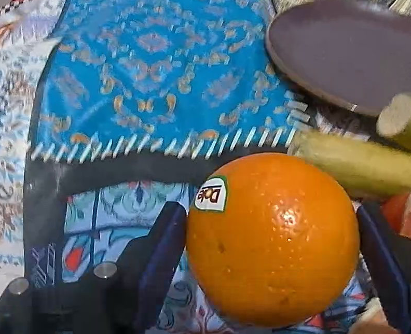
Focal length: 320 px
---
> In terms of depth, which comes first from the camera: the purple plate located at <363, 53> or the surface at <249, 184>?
The surface at <249, 184>.
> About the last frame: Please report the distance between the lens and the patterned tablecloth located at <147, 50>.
0.280 m.
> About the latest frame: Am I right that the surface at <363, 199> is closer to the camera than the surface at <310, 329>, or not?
No.
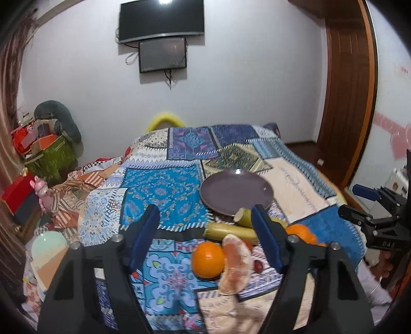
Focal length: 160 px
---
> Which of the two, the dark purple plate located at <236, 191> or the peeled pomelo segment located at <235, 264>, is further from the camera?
The dark purple plate.
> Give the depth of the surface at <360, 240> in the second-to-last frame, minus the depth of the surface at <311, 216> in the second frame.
-0.228 m.
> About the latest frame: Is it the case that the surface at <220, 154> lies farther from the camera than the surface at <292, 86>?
No.
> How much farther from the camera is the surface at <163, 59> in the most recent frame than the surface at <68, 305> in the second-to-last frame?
0.962 m.
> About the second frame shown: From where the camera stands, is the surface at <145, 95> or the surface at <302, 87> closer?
The surface at <145, 95>.
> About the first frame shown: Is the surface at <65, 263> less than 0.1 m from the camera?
No.
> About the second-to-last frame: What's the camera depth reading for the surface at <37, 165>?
0.221 m.
